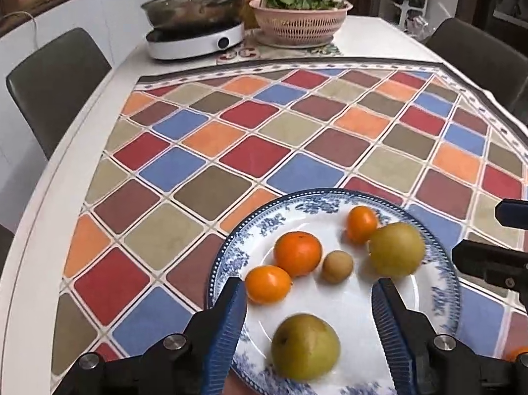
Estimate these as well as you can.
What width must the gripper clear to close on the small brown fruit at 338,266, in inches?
1.0 inches
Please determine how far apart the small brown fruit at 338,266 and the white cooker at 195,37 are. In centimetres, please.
57.6 centimetres
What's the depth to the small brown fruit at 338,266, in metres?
0.247 metres
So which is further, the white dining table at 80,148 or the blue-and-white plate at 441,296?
the white dining table
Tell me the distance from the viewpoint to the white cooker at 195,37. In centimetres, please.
54.6 centimetres
